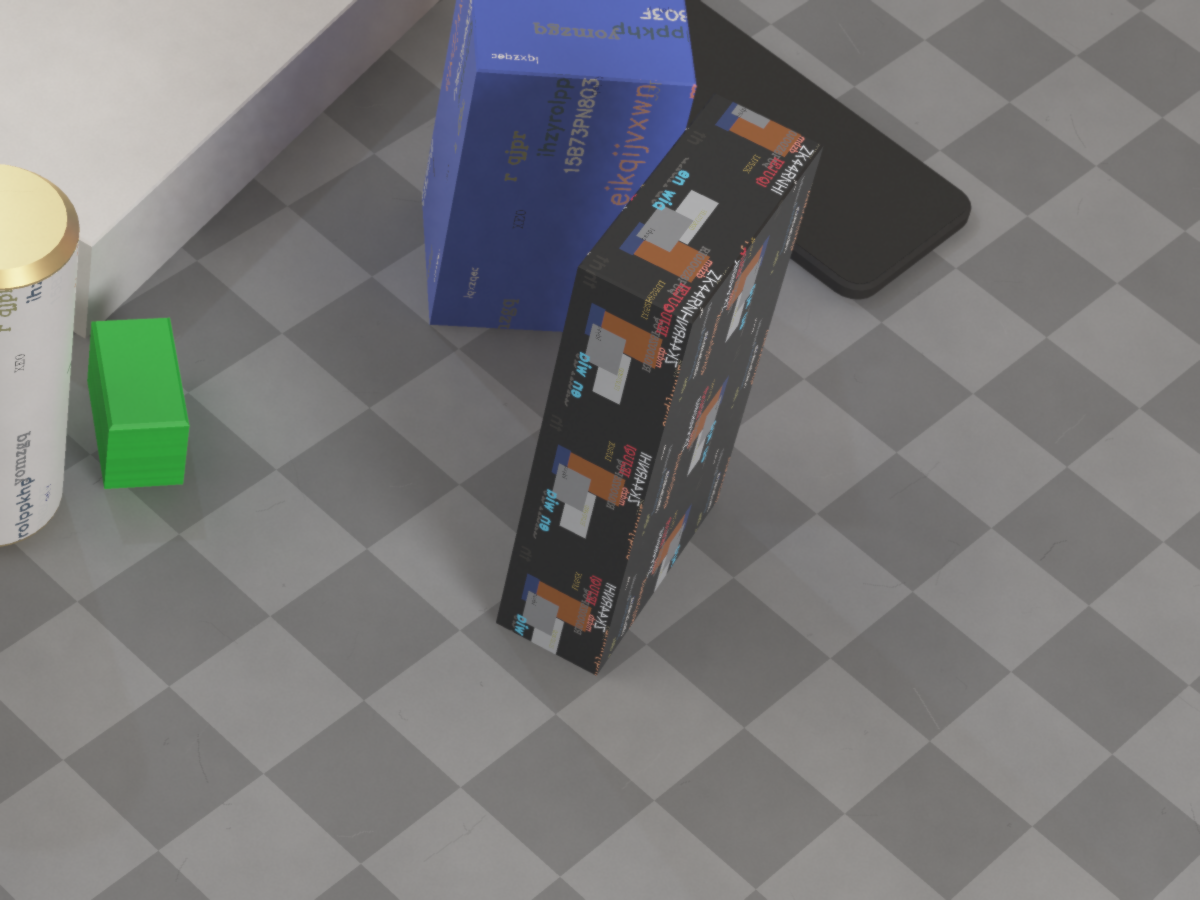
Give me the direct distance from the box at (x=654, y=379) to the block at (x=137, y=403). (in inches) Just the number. 8.0
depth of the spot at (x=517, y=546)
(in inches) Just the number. 42.8
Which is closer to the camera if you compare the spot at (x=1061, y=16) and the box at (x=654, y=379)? box at (x=654, y=379)
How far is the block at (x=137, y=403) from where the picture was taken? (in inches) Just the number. 43.9
